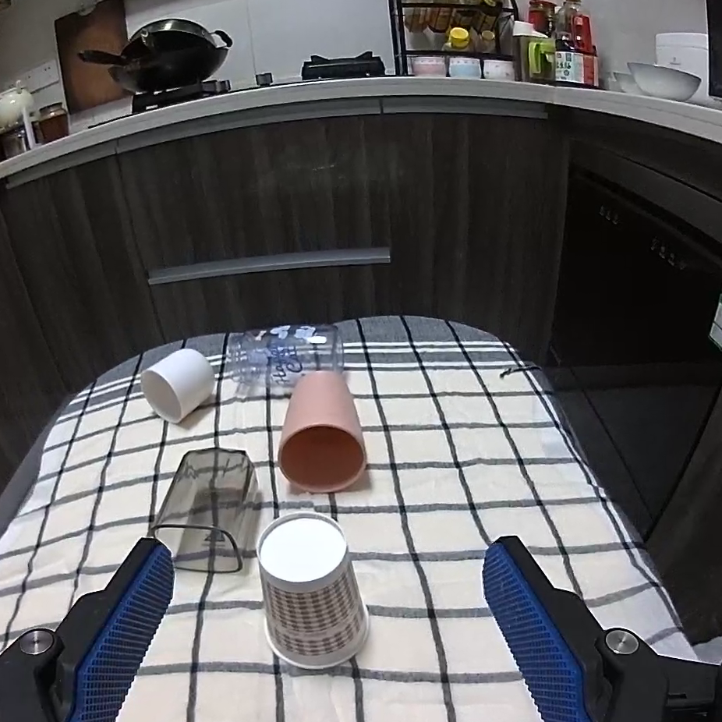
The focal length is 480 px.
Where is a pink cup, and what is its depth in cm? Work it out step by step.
Location: (322, 443)
Edges: (322, 370), (322, 493)
Size in the image = 493 − 370 = 123 px
Real size ≈ 11.8 cm
Distance = focal length × real size ÷ size in the image = 480 × 11.8 ÷ 123 = 46.0 cm
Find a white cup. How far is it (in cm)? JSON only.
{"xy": [178, 384], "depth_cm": 49.4}
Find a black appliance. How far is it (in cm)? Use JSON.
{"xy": [656, 287], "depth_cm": 60.5}
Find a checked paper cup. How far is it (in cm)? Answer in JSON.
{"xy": [312, 595], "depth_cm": 25.1}
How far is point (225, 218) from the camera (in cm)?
101.2
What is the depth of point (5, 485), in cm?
104.0
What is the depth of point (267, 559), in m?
0.260
